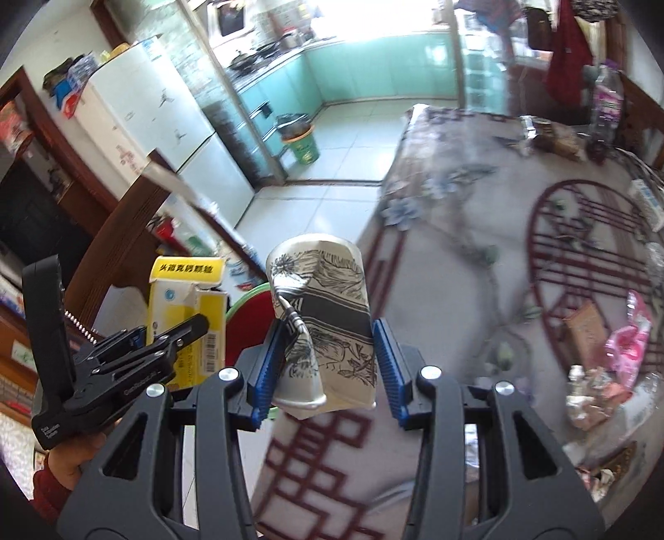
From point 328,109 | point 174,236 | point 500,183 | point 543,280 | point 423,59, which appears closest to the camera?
point 543,280

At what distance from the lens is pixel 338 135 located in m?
2.032

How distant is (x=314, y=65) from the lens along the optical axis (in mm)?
2109

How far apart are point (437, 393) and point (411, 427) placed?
0.013 m

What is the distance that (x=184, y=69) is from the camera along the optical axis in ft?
3.602

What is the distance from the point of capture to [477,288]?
0.903 feet

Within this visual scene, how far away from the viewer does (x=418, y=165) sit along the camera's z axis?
0.423 m

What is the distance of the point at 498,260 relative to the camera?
28.3 cm

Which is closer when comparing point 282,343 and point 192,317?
point 282,343

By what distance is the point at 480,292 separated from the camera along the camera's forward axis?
271mm

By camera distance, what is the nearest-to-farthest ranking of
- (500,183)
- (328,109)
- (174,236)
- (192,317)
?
(192,317), (500,183), (174,236), (328,109)

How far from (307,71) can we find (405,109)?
109.4cm

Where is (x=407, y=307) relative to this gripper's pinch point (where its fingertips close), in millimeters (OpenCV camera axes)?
(91, 20, 164)

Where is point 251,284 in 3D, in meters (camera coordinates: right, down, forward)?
(-0.228, 0.069, 0.714)

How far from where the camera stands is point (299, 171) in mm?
1883

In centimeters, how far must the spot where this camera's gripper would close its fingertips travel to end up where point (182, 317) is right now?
13.5

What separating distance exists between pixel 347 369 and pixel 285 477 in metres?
0.234

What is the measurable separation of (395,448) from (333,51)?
9.289 feet

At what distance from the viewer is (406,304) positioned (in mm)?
295

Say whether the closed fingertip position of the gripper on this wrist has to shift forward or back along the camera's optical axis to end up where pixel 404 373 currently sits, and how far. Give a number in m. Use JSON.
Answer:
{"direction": "back", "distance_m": 0.051}

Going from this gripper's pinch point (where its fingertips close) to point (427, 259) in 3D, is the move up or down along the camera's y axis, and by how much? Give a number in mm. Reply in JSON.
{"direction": "up", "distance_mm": 37}

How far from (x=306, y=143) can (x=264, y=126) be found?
1.362 feet

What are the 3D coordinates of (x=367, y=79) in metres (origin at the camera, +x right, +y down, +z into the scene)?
(0.374, -1.835, 2.098)

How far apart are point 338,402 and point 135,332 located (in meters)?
0.189

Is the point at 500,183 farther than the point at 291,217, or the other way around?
the point at 291,217

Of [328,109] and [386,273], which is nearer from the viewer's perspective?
[386,273]

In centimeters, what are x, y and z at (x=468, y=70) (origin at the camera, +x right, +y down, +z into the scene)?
(57.1, -78.7, 72.1)
